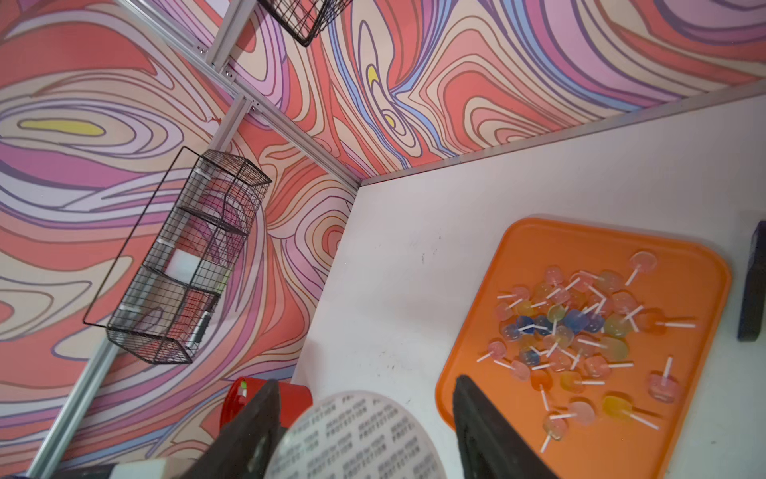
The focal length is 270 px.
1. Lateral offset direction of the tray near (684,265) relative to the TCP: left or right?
Right
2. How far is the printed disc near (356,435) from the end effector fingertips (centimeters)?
Roughly 1.6 centimeters
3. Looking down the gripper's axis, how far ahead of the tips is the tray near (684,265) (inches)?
Roughly 7.2 inches
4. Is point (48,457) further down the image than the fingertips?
Yes
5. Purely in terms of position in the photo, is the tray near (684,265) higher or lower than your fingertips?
Higher
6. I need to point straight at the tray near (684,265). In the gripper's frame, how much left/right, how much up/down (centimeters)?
33.3 centimeters right, 6.3 centimeters down
